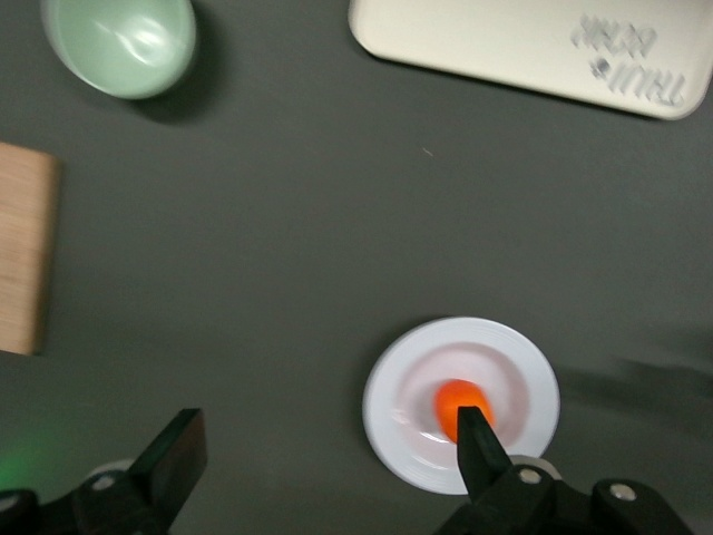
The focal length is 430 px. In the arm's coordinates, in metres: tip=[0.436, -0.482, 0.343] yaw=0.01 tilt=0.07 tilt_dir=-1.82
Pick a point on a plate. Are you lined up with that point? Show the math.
Plate: at (481, 351)
Going straight down, the gripper lands at: (356, 280)
Error right in the picture ~ 0.144 m
Error up in the picture ~ -0.084 m
Picture right, in the arm's axes = (cos(yaw), sin(yaw)) = (cos(0.01), sin(0.01)) = (1.000, 0.010)
Picture up, in the arm's axes = (-sin(yaw), cos(yaw)) = (-0.010, 1.000)
Move = error right * picture right + error up * picture up = 0.144 * (1.000, 0.010) + (-0.084) * (-0.010, 1.000) = (0.145, -0.083) m
Target = tip + move = (0.436, -0.482) + (0.145, -0.083) = (0.581, -0.565) m
Distance to move = sqrt(0.145**2 + (-0.083)**2) = 0.167 m
Lined up (within 0.02 m)? 0.167 >= 0.02, so no
